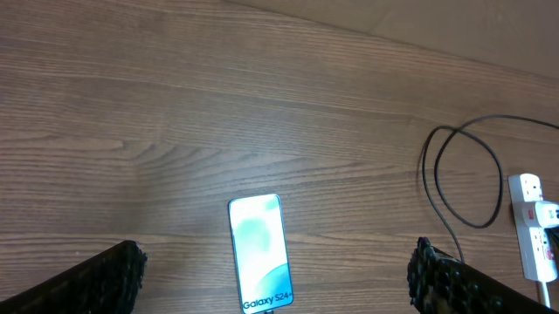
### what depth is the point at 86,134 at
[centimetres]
approximately 37.4 centimetres

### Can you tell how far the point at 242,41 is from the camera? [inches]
approximately 18.5 inches

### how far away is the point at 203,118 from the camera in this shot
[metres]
approximately 0.425 metres

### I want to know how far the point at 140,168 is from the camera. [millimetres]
approximately 385 millimetres

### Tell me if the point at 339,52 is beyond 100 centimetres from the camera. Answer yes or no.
no

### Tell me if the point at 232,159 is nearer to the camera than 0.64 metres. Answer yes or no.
yes

